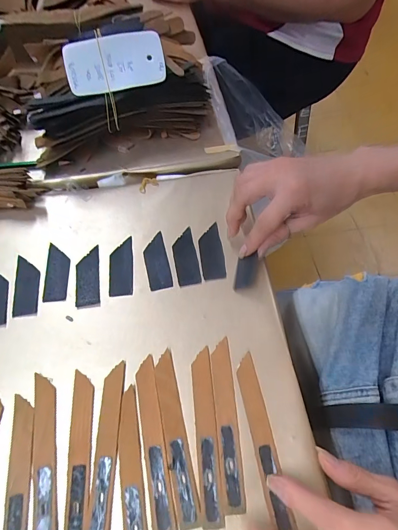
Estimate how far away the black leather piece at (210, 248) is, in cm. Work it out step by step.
Edge pixels: (212, 224), (220, 279)
True size ≈ 5.7 cm
Size in pixels = √((220 - 212)² + (279 - 224)²) = 56 px
Focal length ≈ 340 px
Depth = focal length × true size / size in pixels = 340 × 5.7 / 56 = 34.6 cm
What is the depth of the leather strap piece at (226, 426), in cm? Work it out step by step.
Edge pixels: (219, 342), (236, 514)
True size ≈ 13.8 cm
Size in pixels = √((236 - 219)² + (514 - 342)²) = 173 px
Depth = focal length × true size / size in pixels = 340 × 13.8 / 173 = 27.1 cm
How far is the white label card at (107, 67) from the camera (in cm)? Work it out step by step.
Edge pixels: (65, 74), (164, 54)
True size ≈ 11.0 cm
Size in pixels = √((164 - 65)² + (74 - 54)²) = 101 px
Depth = focal length × true size / size in pixels = 340 × 11.0 / 101 = 37.0 cm
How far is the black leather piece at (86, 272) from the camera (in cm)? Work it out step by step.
Edge pixels: (92, 248), (92, 306)
True size ≈ 5.8 cm
Size in pixels = 306 - 248 = 58 px
Depth = focal length × true size / size in pixels = 340 × 5.8 / 58 = 34.0 cm
